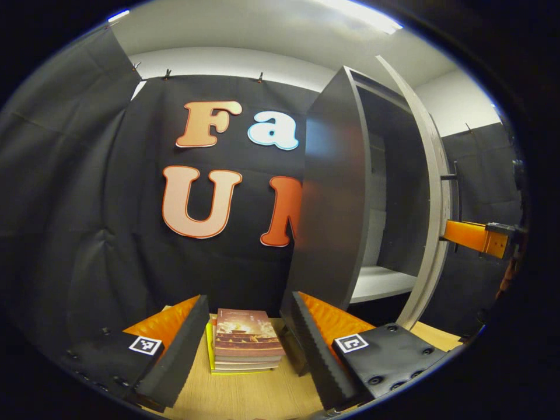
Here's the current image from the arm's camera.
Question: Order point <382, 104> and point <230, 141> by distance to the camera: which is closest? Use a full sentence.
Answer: Of point <230, 141> and point <382, 104>, the one nearer the lens is point <382, 104>.

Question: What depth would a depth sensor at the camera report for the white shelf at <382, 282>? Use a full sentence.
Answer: The white shelf at <382, 282> is at a depth of 418 millimeters.

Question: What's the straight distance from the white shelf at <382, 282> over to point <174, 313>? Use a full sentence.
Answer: From the white shelf at <382, 282> to point <174, 313> it is 494 millimeters.

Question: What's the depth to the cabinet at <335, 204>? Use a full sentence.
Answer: The cabinet at <335, 204> lies at roughly 419 millimeters from the camera.

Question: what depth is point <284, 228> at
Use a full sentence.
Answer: The z-distance from the camera to point <284, 228> is 742 millimeters.

